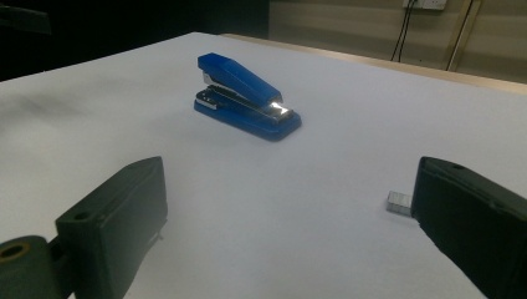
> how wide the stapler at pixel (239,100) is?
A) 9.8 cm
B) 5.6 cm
B
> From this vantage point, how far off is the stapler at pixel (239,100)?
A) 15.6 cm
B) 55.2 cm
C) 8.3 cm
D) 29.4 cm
D
